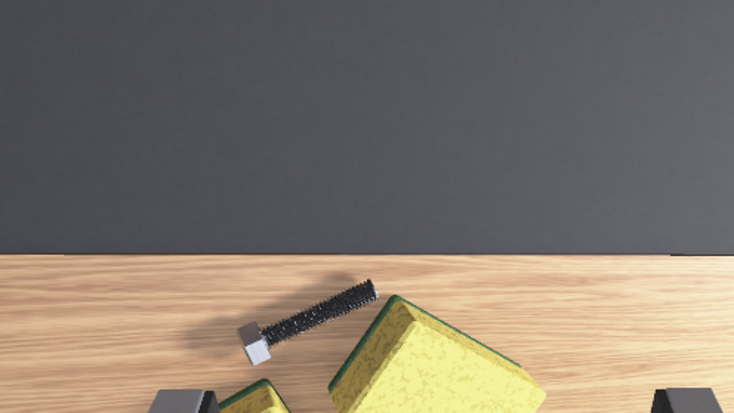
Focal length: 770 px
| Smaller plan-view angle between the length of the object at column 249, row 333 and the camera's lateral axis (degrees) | 19 |
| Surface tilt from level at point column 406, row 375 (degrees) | 0 |
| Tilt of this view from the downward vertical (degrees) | 24 |
